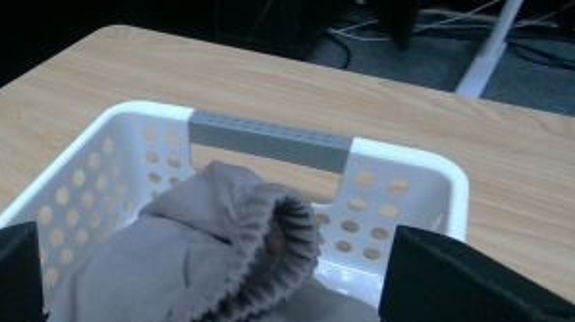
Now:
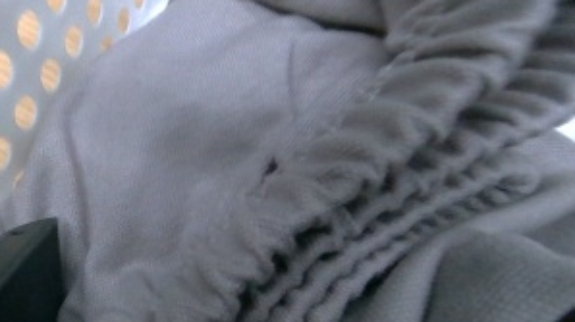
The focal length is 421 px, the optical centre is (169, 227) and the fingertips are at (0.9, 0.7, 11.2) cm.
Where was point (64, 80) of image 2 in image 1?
[74, 258]
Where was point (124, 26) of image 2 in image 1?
[115, 223]
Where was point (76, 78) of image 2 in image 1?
[81, 258]
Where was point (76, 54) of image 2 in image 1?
[81, 245]
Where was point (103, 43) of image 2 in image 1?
[100, 234]
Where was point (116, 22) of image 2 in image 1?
[110, 222]
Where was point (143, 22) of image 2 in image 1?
[123, 226]
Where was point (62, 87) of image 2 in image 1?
[73, 261]
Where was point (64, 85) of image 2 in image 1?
[74, 260]
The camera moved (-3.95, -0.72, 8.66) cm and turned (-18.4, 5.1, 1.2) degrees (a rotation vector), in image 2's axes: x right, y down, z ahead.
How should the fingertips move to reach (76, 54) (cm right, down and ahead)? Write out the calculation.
In image 1: (81, 245)
Lens distortion: small
With the camera's turn undone = (81, 245) rotated by (18.4, -5.1, -1.2) degrees = (35, 108)
Parallax in y = 108 - 54 = 54 px
Pixels from centre = 108 - 227 = -119 px
Depth = (focal length × move down - pixels from centre × move ahead) / parallax = (421 × (-0.72) - (-119) × 8.66) / 54 = (-303.12 - (-1030.54)) / 54 = 727.42 / 54 = 13.5 cm
Right of the camera = (x - centre x) × depth / focal length = (76 - 169) × 13.5 / 421 = -3.0 cm
Down from the camera = (y - centre y) × depth / focal length = (54 - 227) × 13.5 / 421 = -5.5 cm
From the fingertips = (right, down, depth) - fingertips = (-3.0, -5.5, 13.5) - (0.9, 0.7, 11.2) = (-3.9, -6.2, 2.3) cm
Between the fingers? no
